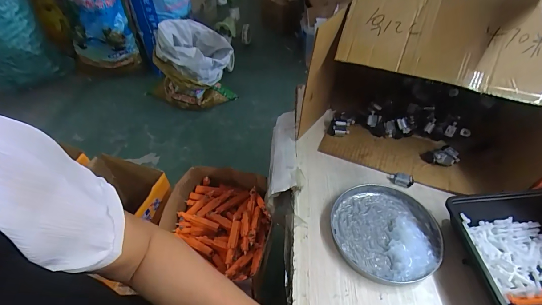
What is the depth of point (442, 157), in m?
0.48
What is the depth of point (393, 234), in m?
0.39
